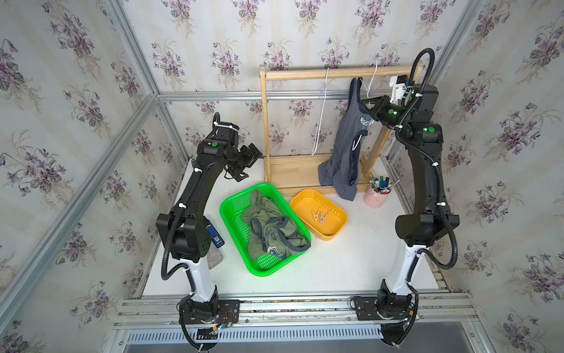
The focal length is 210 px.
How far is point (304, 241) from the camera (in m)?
0.799
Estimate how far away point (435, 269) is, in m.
0.854
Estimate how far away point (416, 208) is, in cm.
53.5
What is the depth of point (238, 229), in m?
0.946
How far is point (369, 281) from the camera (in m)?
0.812
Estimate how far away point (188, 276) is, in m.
0.551
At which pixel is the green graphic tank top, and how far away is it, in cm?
(270, 232), 83.5 cm
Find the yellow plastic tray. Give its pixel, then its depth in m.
(320, 216), 0.979 m
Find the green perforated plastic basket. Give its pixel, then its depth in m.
(232, 210), 0.981 m
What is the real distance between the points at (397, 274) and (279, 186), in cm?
63.8
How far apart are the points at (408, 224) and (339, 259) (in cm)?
39.8
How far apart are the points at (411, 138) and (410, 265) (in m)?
0.347
